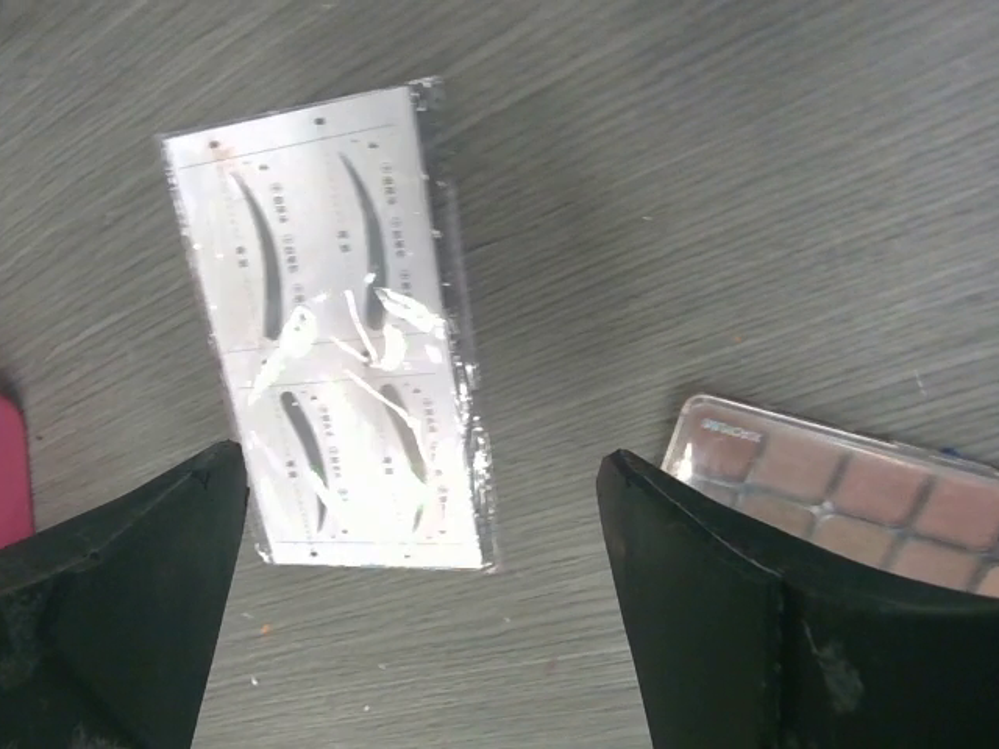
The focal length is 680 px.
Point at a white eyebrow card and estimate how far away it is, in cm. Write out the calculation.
Location: (334, 320)
Edge pixels: (299, 107), (363, 566)
Apparent span = sqrt((363 - 299)**2 + (566 - 107)**2) = 463 px
Physical span ~ 15.3 cm
Depth = focal length * physical span / apparent span = 680 * 15.3 / 463 = 22.5 cm
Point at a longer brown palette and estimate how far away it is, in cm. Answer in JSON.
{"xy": [904, 500], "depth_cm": 18.1}
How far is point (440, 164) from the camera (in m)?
0.189
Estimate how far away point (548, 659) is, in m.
0.232
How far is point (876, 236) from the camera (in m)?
0.165
